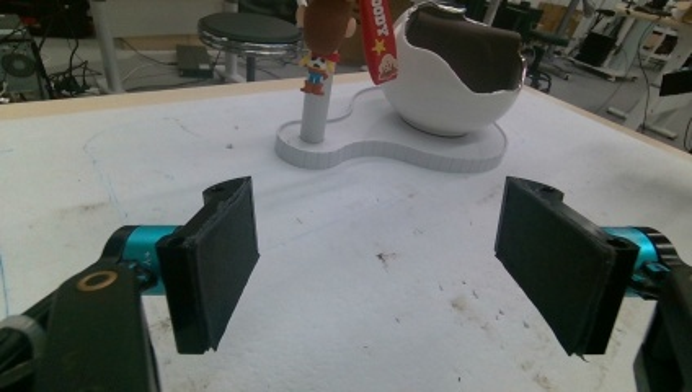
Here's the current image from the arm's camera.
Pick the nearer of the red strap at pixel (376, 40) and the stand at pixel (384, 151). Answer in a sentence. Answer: For the red strap at pixel (376, 40) versus the stand at pixel (384, 151), closer to the camera is the red strap.
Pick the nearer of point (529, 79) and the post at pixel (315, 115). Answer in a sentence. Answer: For point (529, 79) versus the post at pixel (315, 115), closer to the camera is the post at pixel (315, 115).
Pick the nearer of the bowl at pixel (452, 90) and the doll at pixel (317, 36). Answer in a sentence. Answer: For the bowl at pixel (452, 90) versus the doll at pixel (317, 36), closer to the camera is the doll.
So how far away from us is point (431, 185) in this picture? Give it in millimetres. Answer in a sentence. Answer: From the lens, point (431, 185) is about 297 millimetres away.
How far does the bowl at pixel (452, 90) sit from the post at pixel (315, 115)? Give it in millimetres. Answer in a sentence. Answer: The distance separating the post at pixel (315, 115) and the bowl at pixel (452, 90) is roughly 115 millimetres.
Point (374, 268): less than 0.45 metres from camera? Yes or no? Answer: Yes
